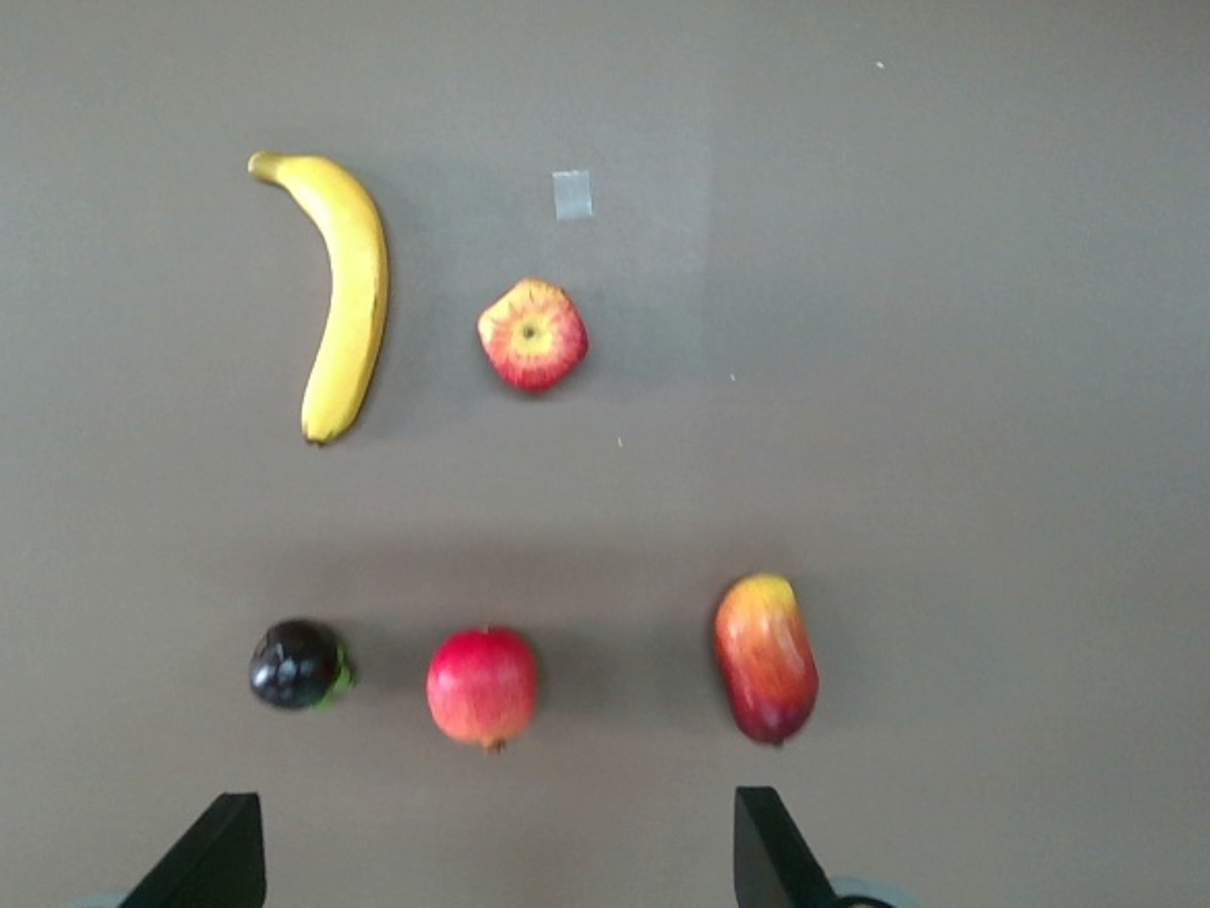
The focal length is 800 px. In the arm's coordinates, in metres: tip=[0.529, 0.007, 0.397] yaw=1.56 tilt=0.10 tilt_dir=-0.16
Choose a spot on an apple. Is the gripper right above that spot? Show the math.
Apple: pixel (532, 331)
Where the gripper would land: (548, 483)
Error right in the picture ≈ -0.006 m
Error up in the picture ≈ 0.104 m
Picture right, in the arm's axes = (cos(yaw), sin(yaw)) = (cos(1.56), sin(1.56)) = (0.011, 1.000)
Picture up, in the arm's axes = (-sin(yaw), cos(yaw)) = (-1.000, 0.011)
Move = error right · picture right + error up · picture up = -0.006 · (0.011, 1.000) + 0.104 · (-1.000, 0.011) = (-0.104, -0.005) m
Target = tip + move = (0.529, 0.007) + (-0.104, -0.005) = (0.425, 0.002) m
Length of the move = √((-0.104)² + (-0.005)²) = 0.104 m
Lined up (within 0.02 m)? 0.104 ≥ 0.02, so no
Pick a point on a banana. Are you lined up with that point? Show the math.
Banana: pixel (329, 195)
Where the gripper would land: (548, 483)
Error right in the picture ≈ -0.133 m
Error up in the picture ≈ 0.192 m
Picture right, in the arm's axes = (cos(yaw), sin(yaw)) = (cos(1.56), sin(1.56)) = (0.011, 1.000)
Picture up, in the arm's axes = (-sin(yaw), cos(yaw)) = (-1.000, 0.011)
Move = error right · picture right + error up · picture up = -0.133 · (0.011, 1.000) + 0.192 · (-1.000, 0.011) = (-0.193, -0.131) m
Target = tip + move = (0.529, 0.007) + (-0.193, -0.131) = (0.336, -0.124) m
Length of the move = √((-0.193)² + (-0.131)²) = 0.233 m
Lined up (within 0.02 m)? 0.233 ≥ 0.02, so no
